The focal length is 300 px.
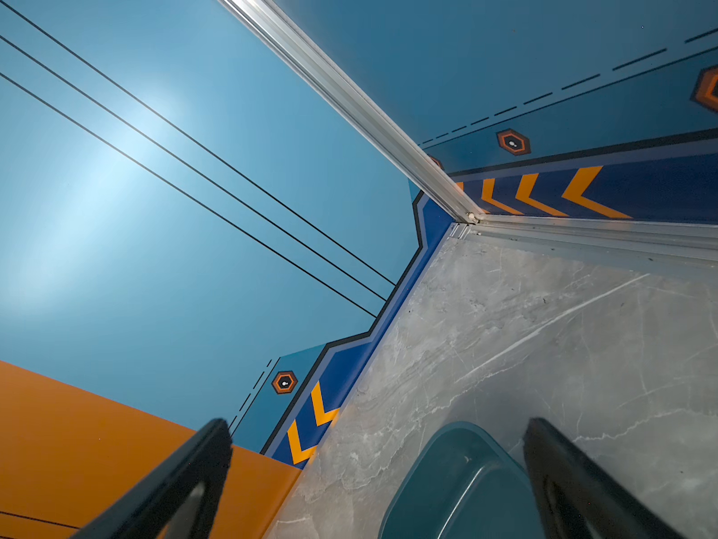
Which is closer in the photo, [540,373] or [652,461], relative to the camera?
[652,461]

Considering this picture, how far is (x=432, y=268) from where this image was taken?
0.57 meters

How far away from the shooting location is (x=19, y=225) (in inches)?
17.16

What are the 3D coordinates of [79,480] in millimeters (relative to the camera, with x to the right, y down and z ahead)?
(-444, 315, 519)

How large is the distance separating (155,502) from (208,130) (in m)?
0.51

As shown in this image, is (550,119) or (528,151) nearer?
(550,119)

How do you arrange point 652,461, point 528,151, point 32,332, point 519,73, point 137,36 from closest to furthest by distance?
point 652,461 < point 519,73 < point 528,151 < point 137,36 < point 32,332

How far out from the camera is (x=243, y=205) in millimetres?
512

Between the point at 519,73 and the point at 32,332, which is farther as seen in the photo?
the point at 32,332

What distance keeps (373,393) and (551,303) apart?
0.32 metres

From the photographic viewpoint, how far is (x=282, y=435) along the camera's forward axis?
606mm

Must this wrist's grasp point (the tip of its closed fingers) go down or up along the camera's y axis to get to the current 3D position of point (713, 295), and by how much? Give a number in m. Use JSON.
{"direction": "up", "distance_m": 0.029}

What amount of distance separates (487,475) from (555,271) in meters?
0.22

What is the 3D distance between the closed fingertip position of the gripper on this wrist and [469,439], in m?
0.23

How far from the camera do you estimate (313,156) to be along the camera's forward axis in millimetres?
529

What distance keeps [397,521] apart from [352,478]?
18.7 cm

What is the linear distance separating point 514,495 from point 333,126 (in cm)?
52.9

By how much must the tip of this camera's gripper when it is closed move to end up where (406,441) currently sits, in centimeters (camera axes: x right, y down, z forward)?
(6.0, 16.8, 31.6)

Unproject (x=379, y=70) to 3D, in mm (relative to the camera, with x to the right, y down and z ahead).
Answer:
(30, -263, 419)

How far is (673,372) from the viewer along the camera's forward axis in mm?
220

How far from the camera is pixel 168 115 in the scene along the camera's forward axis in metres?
0.46

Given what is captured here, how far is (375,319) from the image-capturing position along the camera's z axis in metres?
0.62

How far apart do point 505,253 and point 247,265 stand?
41.7 cm

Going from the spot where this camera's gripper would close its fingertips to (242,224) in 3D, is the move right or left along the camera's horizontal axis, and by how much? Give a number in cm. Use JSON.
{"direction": "left", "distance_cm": 19.8}

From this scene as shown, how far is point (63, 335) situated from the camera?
1.557 ft

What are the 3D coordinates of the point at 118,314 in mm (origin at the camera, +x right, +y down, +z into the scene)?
(-369, 64, 490)

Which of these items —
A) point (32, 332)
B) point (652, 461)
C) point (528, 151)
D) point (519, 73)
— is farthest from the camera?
point (32, 332)
